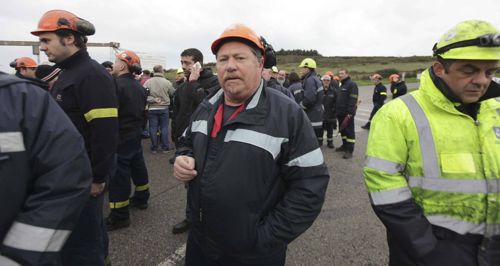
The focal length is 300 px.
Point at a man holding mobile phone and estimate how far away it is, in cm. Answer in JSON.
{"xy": [191, 102], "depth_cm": 280.3}
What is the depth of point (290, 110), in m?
1.438
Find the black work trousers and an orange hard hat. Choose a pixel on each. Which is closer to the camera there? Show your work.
Black work trousers: at (125, 173), depth ≈ 266.2 cm
Orange hard hat: at (247, 39), depth ≈ 143.1 cm
Comparison: 143.1 < 266.2
Closer to the camera: orange hard hat
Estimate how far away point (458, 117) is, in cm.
133.0
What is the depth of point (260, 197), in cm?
137.3
